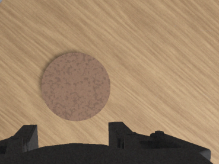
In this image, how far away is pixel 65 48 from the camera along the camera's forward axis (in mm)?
371

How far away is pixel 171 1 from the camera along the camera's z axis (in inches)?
15.01

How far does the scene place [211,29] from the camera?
0.392 metres

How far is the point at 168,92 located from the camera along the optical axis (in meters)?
0.395

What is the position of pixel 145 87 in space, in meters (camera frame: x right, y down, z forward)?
(0.052, 0.010, 0.391)

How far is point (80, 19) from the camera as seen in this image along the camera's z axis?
0.370 meters

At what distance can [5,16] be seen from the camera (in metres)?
0.357

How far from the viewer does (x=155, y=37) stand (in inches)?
15.13

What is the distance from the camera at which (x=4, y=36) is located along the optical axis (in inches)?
14.16

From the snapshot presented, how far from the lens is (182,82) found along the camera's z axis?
1.298 feet
